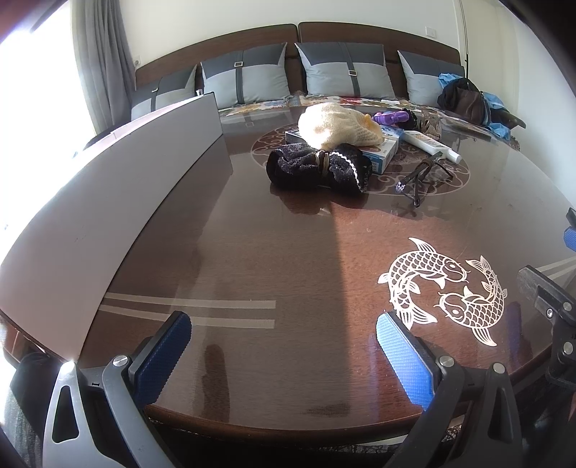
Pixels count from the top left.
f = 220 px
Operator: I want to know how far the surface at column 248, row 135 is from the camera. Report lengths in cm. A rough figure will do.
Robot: Roughly 38 cm from the viewpoint.
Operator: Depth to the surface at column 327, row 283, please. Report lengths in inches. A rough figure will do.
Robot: Close to 6 in.
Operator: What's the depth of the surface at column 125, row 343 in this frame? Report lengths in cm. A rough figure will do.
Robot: Around 12 cm.
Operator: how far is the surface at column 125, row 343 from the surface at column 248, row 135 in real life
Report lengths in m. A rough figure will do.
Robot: It comes to 0.39 m.
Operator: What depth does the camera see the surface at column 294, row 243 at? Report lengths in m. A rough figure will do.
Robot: The camera is 0.17 m from the surface at column 294, row 243.
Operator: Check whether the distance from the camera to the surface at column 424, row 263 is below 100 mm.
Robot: No.
